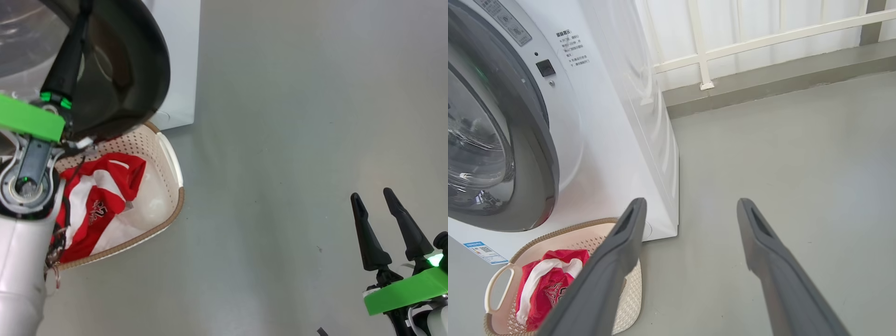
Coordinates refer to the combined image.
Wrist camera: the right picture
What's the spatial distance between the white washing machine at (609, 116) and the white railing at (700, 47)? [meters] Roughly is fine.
Roughly 0.97 m
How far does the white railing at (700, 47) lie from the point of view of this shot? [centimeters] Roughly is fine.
Roughly 119 cm
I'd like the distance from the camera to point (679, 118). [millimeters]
Roughly 1289 mm
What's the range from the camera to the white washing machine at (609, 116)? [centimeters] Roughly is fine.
Roughly 41 cm
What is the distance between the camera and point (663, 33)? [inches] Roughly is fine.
Roughly 48 in
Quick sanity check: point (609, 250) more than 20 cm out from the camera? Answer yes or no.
No
